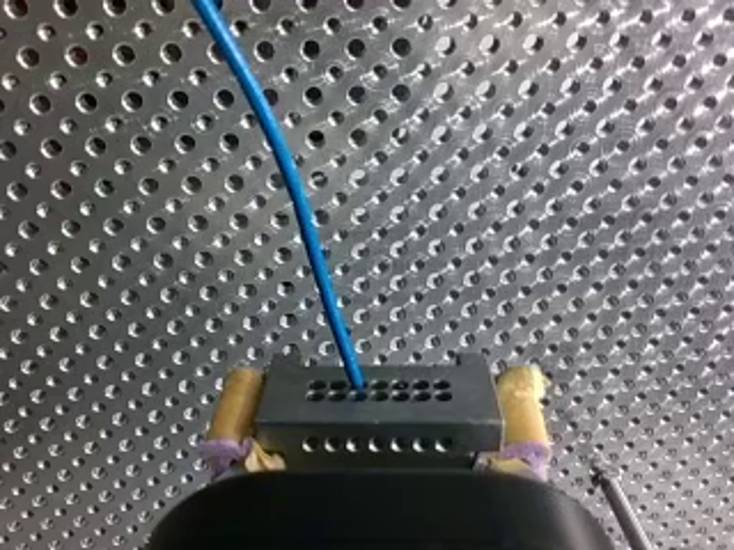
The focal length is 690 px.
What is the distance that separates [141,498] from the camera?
0.427 metres

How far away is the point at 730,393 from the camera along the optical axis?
428mm

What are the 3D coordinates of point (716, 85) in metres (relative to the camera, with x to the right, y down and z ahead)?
(0.167, -0.090, 0.332)

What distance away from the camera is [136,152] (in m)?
0.323

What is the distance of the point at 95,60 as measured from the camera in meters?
0.303

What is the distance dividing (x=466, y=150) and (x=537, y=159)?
0.119 feet

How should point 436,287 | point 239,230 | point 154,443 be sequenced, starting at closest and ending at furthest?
point 239,230, point 436,287, point 154,443

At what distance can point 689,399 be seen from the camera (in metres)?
0.426

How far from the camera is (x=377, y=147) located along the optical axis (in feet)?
1.088

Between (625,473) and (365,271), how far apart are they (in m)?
0.234

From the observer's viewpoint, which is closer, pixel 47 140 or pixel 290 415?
pixel 290 415

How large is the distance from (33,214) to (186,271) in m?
0.075

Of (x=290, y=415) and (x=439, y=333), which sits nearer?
(x=290, y=415)

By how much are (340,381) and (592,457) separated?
36.8cm

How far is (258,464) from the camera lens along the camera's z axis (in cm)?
11.8

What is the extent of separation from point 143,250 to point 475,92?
7.07 inches

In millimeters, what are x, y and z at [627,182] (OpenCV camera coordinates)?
(132, -47, 351)

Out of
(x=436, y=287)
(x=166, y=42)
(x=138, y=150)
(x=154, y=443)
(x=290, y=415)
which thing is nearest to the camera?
(x=290, y=415)

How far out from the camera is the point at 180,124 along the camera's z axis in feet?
1.045

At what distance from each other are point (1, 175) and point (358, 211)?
0.550ft

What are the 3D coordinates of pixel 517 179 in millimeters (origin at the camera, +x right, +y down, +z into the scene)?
(75, -48, 346)

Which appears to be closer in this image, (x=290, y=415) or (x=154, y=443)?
(x=290, y=415)

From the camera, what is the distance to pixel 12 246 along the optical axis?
344 millimetres
